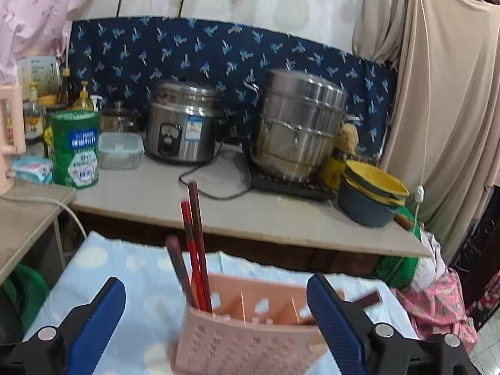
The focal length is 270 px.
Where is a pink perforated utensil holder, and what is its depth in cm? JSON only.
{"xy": [248, 345], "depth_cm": 23.9}
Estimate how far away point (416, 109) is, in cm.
82.5
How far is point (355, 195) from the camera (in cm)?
70.8
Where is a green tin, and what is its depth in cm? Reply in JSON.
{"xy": [75, 149], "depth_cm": 54.9}
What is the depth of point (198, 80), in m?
0.972
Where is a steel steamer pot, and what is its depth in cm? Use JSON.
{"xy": [297, 123], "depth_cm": 68.6}
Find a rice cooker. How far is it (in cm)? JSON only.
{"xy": [181, 127], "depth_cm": 77.2}
